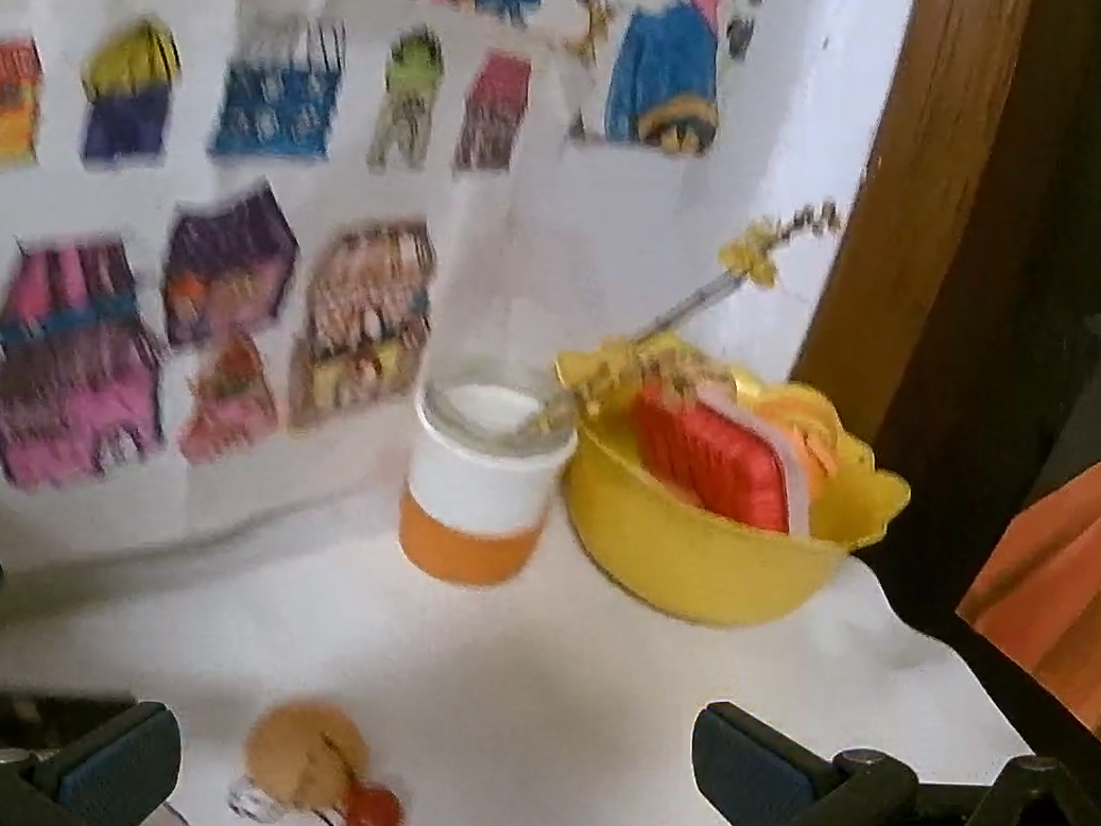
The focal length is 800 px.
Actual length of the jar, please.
12.0 centimeters
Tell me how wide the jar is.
7.6 centimeters
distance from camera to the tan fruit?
29.1 centimeters
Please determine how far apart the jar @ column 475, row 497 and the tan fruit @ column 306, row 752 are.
15.9 centimeters
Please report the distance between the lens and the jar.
39.4 centimeters
